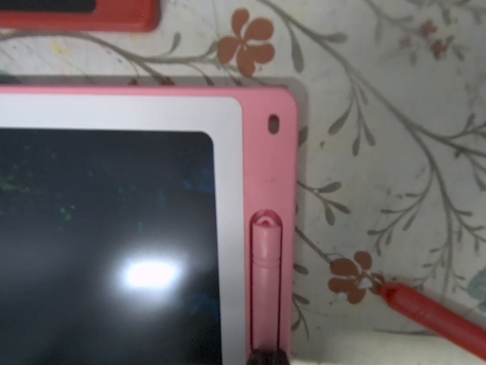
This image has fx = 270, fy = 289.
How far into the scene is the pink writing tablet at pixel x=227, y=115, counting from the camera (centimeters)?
7.6 cm.
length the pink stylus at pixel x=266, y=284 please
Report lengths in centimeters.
4.6 cm.
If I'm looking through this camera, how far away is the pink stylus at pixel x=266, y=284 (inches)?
3.4 in.
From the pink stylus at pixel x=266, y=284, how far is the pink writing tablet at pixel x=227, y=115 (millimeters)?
49 mm.
